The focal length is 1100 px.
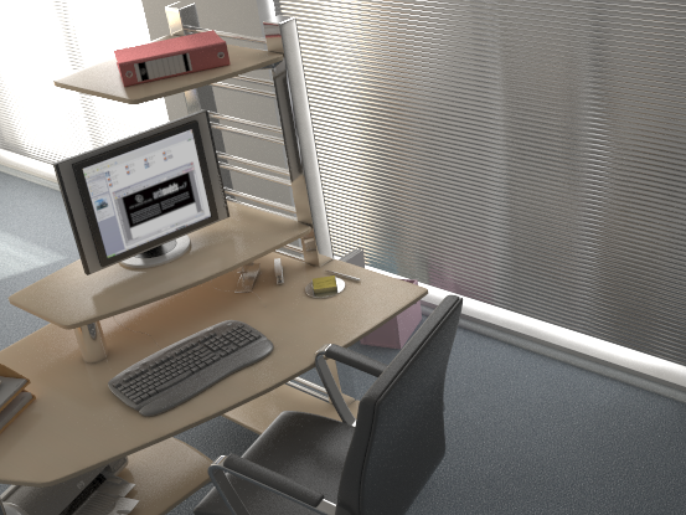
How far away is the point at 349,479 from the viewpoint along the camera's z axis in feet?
8.62

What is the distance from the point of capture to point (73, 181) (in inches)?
131

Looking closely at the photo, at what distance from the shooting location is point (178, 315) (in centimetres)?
356

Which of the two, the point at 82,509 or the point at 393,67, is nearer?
the point at 82,509

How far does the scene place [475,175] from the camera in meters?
4.34

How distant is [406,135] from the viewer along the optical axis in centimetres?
451

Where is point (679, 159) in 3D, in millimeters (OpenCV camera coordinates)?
(1123, -326, 3670)

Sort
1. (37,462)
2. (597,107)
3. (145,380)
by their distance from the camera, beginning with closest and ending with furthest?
1. (37,462)
2. (145,380)
3. (597,107)

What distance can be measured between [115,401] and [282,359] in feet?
1.62

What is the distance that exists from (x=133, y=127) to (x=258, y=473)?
11.4 feet

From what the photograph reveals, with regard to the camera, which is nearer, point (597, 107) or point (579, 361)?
point (597, 107)

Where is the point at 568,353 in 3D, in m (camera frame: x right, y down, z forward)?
(0.89, 0.38, 4.31)

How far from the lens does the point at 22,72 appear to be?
6.40 metres

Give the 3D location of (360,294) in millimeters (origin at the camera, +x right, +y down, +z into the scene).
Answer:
(56, 120, 3523)

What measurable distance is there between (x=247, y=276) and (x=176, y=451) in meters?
0.63

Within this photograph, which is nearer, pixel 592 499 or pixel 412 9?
pixel 592 499

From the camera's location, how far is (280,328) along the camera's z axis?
11.2 feet

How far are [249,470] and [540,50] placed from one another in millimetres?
1928

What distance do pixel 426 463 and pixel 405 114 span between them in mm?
1862

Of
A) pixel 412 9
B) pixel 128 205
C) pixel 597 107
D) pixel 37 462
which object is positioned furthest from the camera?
pixel 412 9

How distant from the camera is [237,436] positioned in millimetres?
4172

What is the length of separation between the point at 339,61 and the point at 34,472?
230 cm

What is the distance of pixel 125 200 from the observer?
11.3ft
